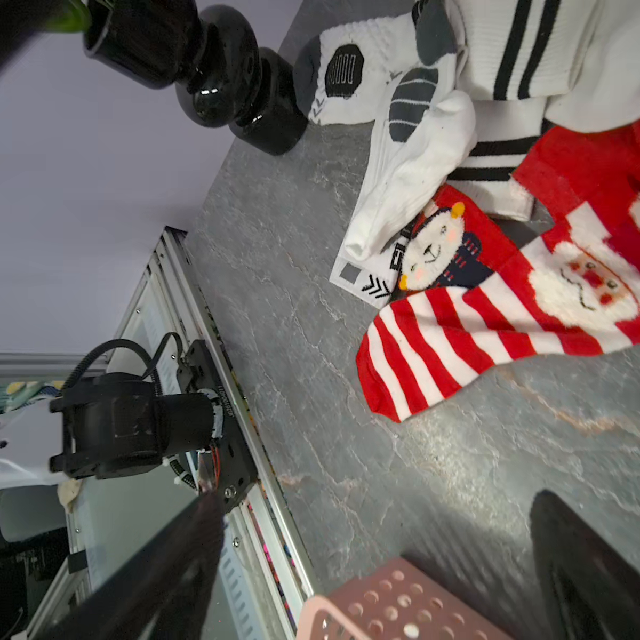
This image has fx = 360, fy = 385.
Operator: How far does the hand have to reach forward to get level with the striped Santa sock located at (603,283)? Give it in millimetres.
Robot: 124 millimetres.
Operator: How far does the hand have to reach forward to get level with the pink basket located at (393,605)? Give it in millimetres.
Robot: 59 millimetres.
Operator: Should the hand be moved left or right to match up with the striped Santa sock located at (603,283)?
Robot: Right.
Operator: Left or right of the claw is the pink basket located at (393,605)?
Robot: Right.
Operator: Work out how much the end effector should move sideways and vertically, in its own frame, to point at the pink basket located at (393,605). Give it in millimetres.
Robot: 12 millimetres right, then 161 millimetres down.
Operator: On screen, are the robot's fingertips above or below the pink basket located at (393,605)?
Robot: Above.
